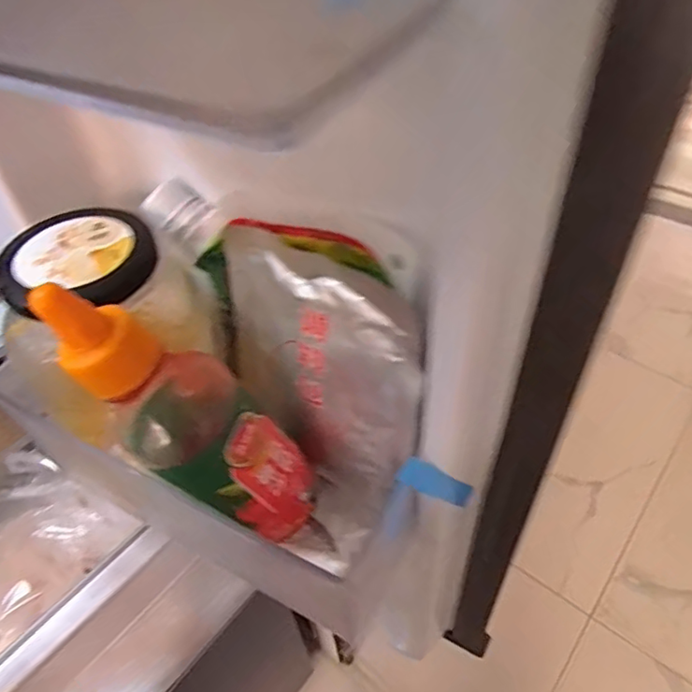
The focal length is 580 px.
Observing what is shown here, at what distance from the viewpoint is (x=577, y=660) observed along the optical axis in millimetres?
1253

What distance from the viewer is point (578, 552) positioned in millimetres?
1446

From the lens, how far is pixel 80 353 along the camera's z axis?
209 mm

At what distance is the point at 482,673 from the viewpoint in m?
1.257

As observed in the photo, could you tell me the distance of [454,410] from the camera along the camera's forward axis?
24.4 centimetres

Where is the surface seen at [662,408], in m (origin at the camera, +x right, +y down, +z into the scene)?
(0.923, 0.181, 1.688)

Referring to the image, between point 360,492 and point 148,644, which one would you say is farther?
point 148,644

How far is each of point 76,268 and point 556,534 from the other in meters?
1.489

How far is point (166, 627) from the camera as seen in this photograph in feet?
1.552

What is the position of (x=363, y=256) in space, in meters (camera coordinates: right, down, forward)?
(0.008, -0.041, 0.264)

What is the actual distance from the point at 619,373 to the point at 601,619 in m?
0.728

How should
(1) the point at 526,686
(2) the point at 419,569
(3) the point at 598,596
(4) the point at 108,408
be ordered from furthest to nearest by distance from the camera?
1. (3) the point at 598,596
2. (1) the point at 526,686
3. (2) the point at 419,569
4. (4) the point at 108,408

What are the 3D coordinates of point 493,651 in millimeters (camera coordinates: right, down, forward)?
(326, 675, 1280)

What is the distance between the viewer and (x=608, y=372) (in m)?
1.734

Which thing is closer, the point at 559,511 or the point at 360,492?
the point at 360,492

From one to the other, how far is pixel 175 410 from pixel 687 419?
1.746m

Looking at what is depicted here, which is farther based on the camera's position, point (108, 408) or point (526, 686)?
point (526, 686)

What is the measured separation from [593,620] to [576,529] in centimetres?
23.4

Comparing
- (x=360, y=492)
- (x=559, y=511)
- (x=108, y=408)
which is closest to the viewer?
(x=108, y=408)

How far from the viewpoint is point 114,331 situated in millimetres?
213

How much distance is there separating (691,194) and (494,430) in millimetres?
2397

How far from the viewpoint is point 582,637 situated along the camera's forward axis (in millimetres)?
1287

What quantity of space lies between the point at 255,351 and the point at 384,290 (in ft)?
0.348
